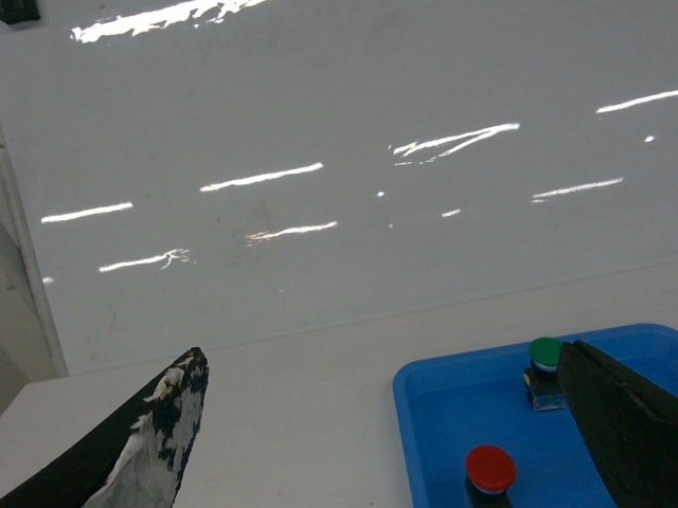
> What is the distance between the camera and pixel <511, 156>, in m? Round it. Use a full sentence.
The depth of pixel <511, 156> is 0.62 metres.
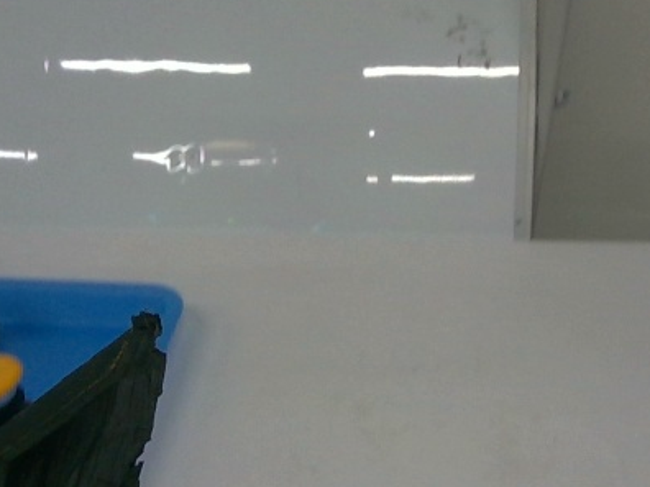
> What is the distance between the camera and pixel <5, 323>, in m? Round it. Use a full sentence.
The depth of pixel <5, 323> is 0.57 metres.
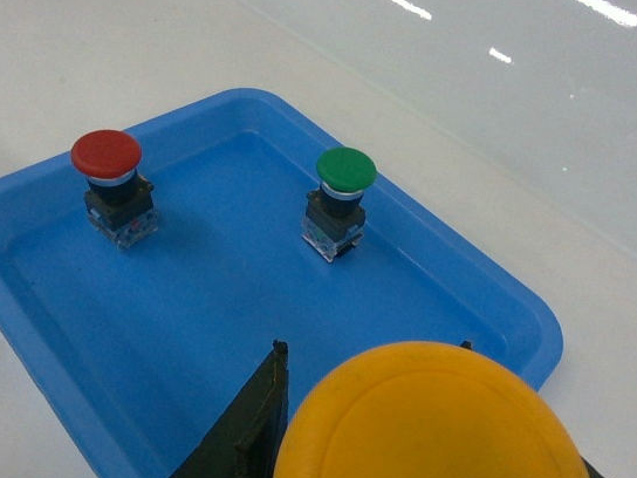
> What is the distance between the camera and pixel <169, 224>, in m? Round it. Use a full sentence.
The depth of pixel <169, 224> is 0.34 metres.
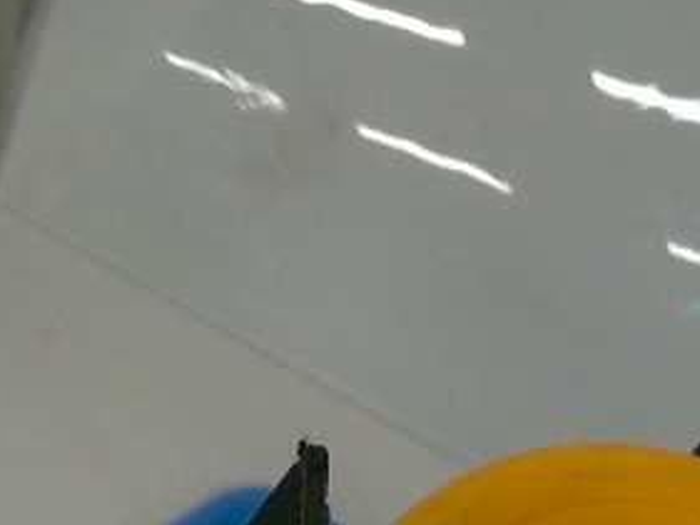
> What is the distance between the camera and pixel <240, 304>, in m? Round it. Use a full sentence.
The depth of pixel <240, 304> is 0.82 metres.
